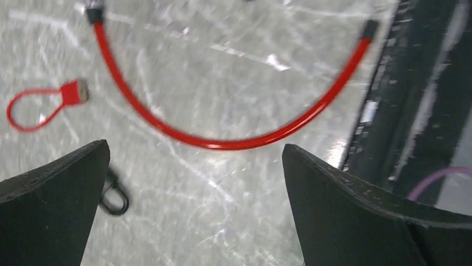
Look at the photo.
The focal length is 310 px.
how far from the small red loop lock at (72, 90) are the gripper tips right now
Answer in centimeters. A rough figure will do. Leave out the unit.
=> 35
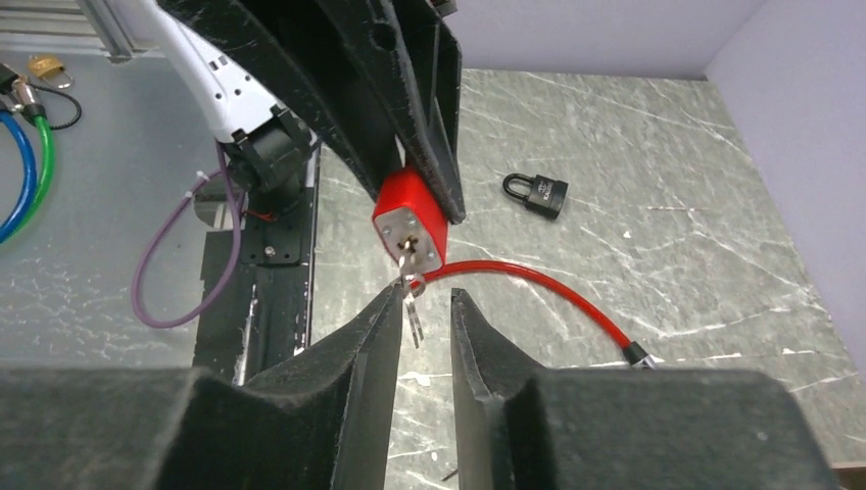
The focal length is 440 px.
how far from the red padlock are the gripper tips right now
Answer in centimeters. A rough figure will do. Leave out the unit.
=> 3
